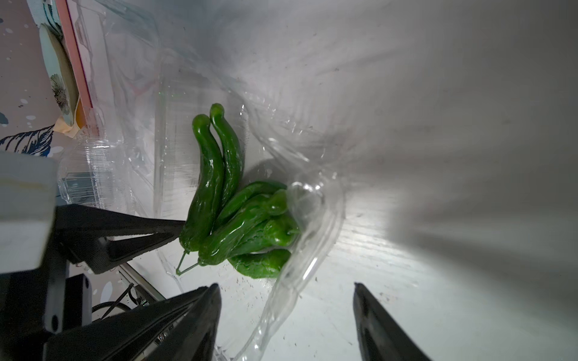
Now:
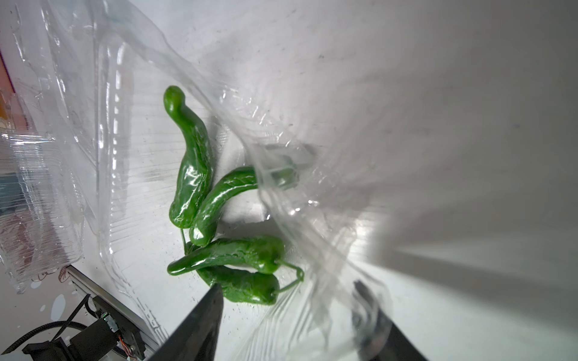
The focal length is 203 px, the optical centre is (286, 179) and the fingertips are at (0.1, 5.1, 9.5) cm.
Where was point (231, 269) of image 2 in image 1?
[255, 253]
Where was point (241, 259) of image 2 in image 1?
[260, 241]
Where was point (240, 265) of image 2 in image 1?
[263, 251]
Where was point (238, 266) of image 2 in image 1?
[261, 252]
